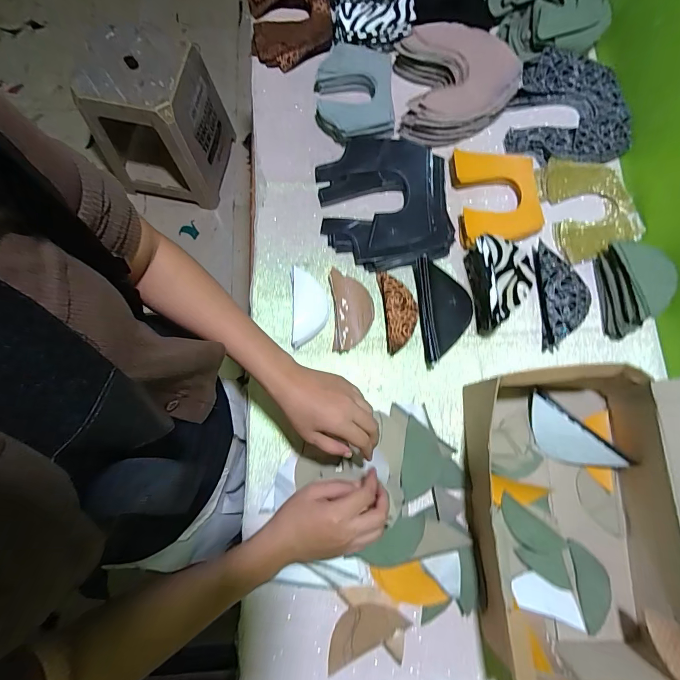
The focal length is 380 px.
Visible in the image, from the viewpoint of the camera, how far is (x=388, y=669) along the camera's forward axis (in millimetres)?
456

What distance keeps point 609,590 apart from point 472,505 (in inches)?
7.93

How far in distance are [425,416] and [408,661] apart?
29.1 centimetres

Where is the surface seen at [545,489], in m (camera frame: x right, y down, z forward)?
(0.266, 0.193, 0.494)

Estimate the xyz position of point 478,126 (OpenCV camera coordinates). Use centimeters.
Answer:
(22.2, -34.2, 61.2)

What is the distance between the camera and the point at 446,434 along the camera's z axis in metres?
0.527

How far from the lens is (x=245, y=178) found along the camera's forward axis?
1.390 m

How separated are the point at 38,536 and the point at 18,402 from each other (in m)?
0.073

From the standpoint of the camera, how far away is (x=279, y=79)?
64.5 cm

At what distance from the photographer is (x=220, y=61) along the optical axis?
4.677ft

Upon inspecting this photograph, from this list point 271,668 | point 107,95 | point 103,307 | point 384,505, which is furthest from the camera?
point 107,95

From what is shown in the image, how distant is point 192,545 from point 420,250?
49.0 centimetres

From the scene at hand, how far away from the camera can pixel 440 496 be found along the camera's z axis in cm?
49.7

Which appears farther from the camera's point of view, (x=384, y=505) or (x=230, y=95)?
(x=230, y=95)

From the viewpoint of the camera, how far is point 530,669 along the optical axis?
376 millimetres

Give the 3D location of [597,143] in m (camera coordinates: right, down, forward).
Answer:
(0.403, -0.307, 0.598)

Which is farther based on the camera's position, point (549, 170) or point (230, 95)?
point (230, 95)

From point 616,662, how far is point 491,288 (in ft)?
1.499

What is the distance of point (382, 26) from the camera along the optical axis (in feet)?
2.006

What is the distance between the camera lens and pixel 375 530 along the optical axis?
0.388m

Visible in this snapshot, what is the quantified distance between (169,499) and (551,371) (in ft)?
1.367

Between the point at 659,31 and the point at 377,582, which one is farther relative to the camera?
the point at 659,31

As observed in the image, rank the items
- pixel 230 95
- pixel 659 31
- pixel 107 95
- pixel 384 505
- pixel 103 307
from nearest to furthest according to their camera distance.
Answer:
1. pixel 103 307
2. pixel 384 505
3. pixel 659 31
4. pixel 107 95
5. pixel 230 95
